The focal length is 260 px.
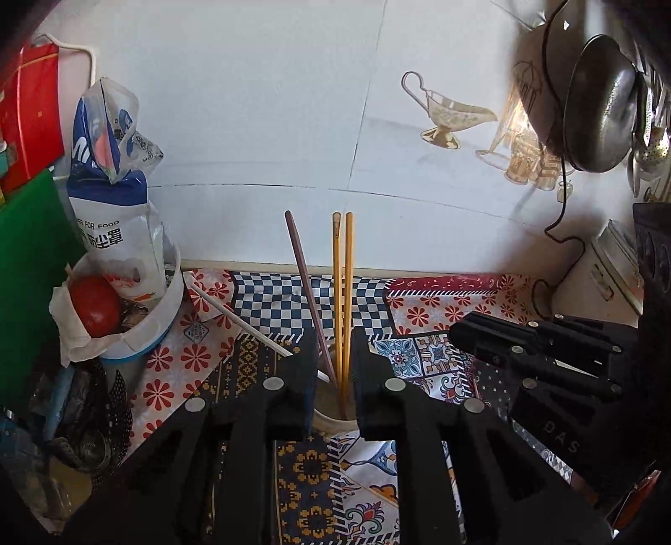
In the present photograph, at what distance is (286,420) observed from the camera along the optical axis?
0.222 feet

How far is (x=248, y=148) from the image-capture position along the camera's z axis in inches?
10.02

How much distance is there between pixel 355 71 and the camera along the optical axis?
204mm

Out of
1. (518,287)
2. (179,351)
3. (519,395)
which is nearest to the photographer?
(519,395)

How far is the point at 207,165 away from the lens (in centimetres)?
26.0

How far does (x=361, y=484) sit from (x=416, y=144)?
1.299ft

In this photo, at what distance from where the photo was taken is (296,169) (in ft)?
0.919

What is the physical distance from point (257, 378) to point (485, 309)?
1.375 feet

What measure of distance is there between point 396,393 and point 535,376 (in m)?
0.073

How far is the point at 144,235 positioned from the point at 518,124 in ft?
1.491

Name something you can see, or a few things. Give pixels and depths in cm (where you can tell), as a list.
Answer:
- dark pan [599, 105]
- plastic bag [114, 225]
- tiled wall [273, 126]: 24.0 cm
- green box [25, 271]
- tomato [96, 310]
- white bowl [139, 331]: 20.2 cm

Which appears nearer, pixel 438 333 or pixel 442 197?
pixel 442 197

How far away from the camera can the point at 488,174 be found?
0.293 meters

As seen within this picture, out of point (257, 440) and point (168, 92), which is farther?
point (168, 92)

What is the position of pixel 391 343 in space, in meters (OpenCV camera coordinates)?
(0.080, 0.107, 0.359)

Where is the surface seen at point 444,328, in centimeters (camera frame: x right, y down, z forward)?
(17.9, 9.6, 39.1)

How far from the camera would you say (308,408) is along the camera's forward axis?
0.240 ft

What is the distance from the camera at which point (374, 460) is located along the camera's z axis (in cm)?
23.7
